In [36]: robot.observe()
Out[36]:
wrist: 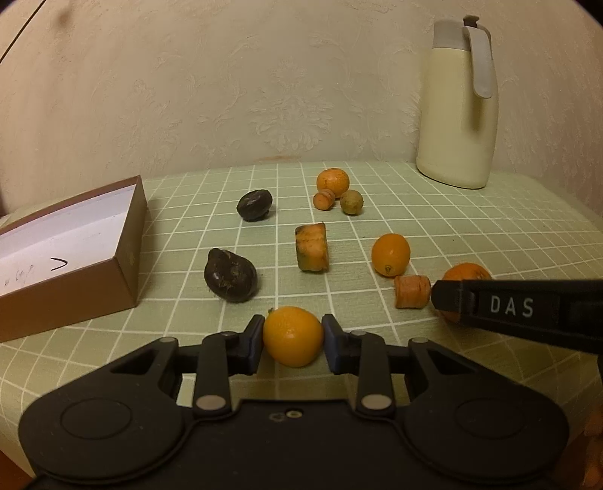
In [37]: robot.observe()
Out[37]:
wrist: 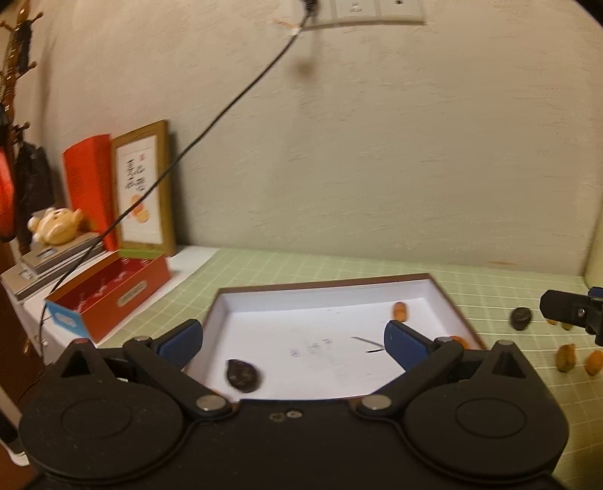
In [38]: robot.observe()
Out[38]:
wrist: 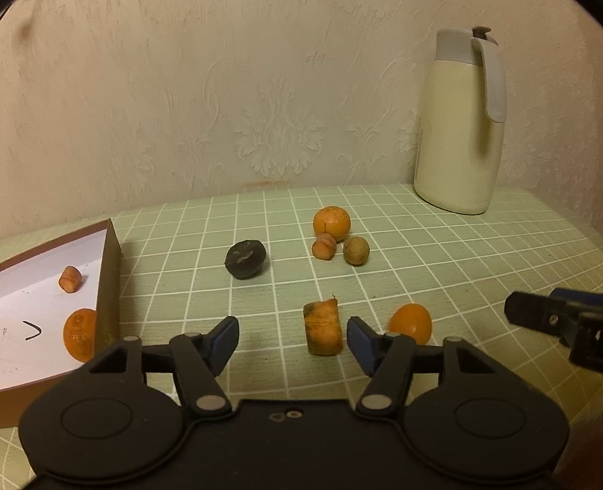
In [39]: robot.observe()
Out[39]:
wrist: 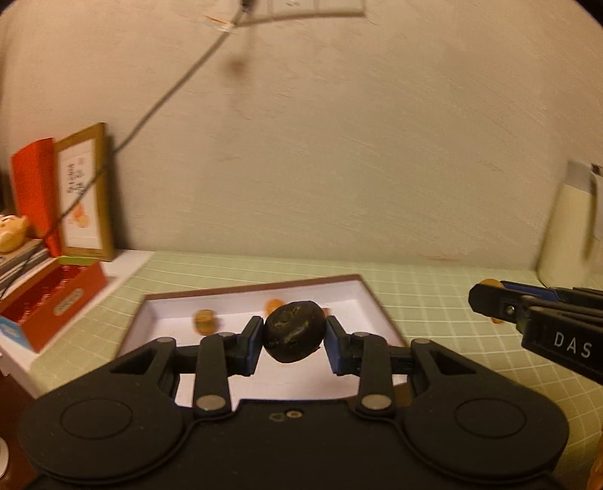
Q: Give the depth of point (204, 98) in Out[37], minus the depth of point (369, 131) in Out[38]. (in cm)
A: 15.1 cm
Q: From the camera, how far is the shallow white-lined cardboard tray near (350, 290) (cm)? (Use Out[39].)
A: 41.5 cm
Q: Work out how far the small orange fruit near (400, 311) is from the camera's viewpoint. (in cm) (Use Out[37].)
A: 36.4 cm
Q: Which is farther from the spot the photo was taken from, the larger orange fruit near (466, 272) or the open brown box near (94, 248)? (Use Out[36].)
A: The open brown box
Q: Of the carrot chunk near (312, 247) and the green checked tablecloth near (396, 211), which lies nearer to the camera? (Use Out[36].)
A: The carrot chunk
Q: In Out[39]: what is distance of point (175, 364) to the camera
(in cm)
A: 8.7 cm
